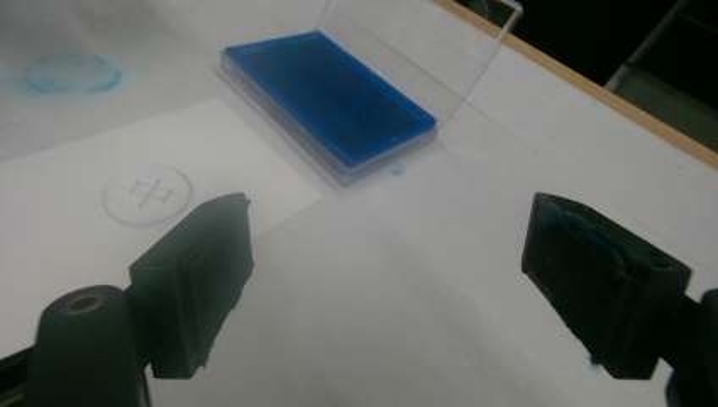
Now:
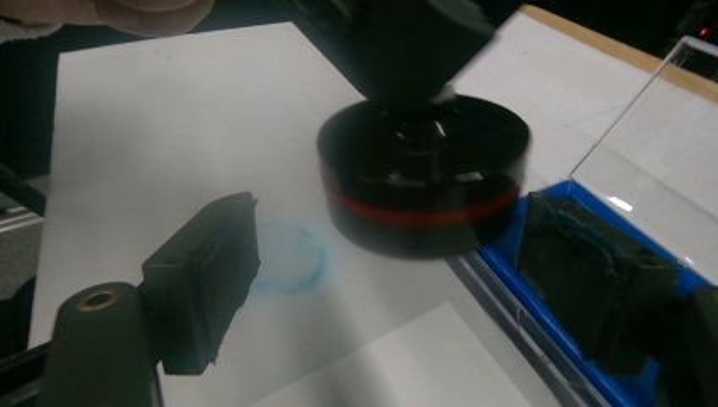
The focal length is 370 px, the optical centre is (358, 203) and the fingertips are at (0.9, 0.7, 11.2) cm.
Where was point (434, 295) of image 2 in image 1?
[202, 91]
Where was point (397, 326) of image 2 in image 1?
[175, 110]
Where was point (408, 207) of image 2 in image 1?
out of view
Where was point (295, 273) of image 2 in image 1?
[92, 82]
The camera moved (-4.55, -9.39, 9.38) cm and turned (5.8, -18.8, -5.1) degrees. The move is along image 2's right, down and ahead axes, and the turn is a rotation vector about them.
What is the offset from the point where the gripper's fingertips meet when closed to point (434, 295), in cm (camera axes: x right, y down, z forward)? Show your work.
In image 1: (202, 91)
Lens distortion: small
Without the rotation = (202, 91) rotated by (-5.8, 18.8, 5.1) degrees = (341, 131)
Shift in y = 131 - 295 = -164 px
Pixels from centre = 131 - 203 = -72 px
Depth = (focal length * move down - pixels from centre * move ahead) / shift = (370 * (-9.39) - (-72) * 9.38) / (-164) = (-3474.3 - (-675.36)) / (-164) = -2798.94 / (-164) = 17.1 cm
Right of the camera = (x - centre x) * depth / focal length = (434 - 358) * 17.1 / 370 = 3.5 cm
Down from the camera = (y - centre y) * depth / focal length = (295 - 203) * 17.1 / 370 = 4.3 cm
From the fingertips = (right, down, depth) - fingertips = (3.5, 4.3, 17.1) - (0.9, 0.7, 11.2) = (2.6, 3.6, 5.9) cm
Would the fingertips close on that exact spot? no
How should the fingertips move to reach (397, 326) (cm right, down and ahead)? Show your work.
In image 1: (175, 110)
Lens distortion: small
Without the rotation = (175, 110) rotated by (-5.8, 18.8, 5.1) degrees = (317, 147)
Shift in y = 147 - 326 = -179 px
Pixels from centre = 147 - 203 = -56 px
Depth = (focal length * move down - pixels from centre * move ahead) / shift = (370 * (-9.39) - (-56) * 9.38) / (-179) = (-3474.3 - (-525.28)) / (-179) = -2949.02 / (-179) = 16.5 cm
Right of the camera = (x - centre x) * depth / focal length = (397 - 358) * 16.5 / 370 = 1.7 cm
Down from the camera = (y - centre y) * depth / focal length = (326 - 203) * 16.5 / 370 = 5.5 cm
From the fingertips = (right, down, depth) - fingertips = (1.7, 5.5, 16.5) - (0.9, 0.7, 11.2) = (0.8, 4.8, 5.3) cm
Would the fingertips close on that exact spot? no
